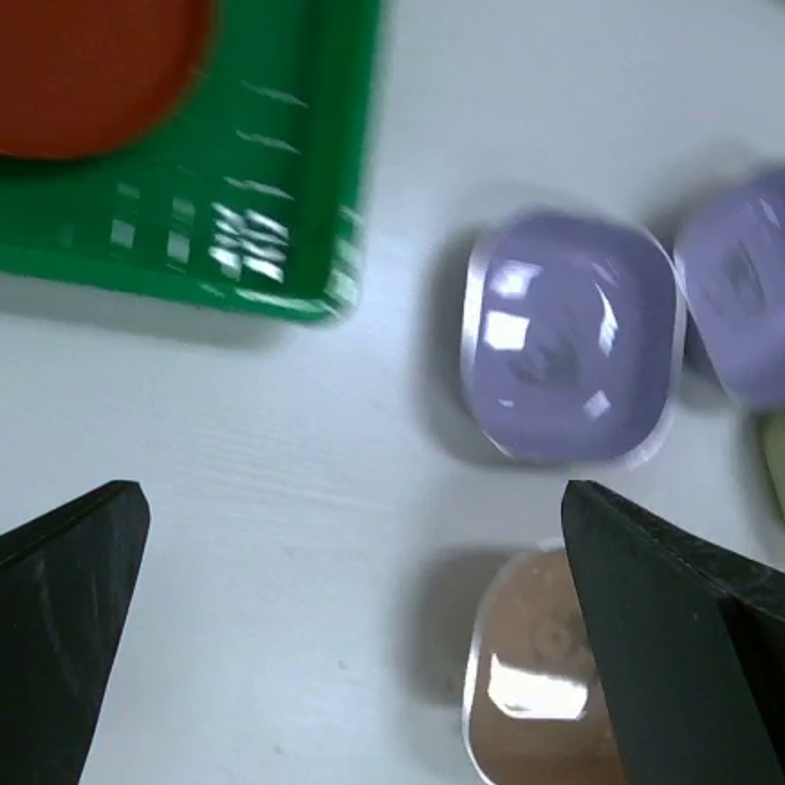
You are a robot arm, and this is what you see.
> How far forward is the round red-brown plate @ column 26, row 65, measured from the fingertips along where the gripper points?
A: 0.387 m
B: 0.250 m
B
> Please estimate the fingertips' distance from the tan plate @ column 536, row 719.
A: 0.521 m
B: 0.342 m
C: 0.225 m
B
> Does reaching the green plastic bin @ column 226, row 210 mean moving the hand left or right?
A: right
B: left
B
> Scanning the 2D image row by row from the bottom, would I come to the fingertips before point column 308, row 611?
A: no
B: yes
A
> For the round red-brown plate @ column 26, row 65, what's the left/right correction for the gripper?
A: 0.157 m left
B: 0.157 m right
A
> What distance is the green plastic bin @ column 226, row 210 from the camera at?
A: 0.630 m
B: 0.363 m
B
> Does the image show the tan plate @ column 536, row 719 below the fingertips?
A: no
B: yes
B
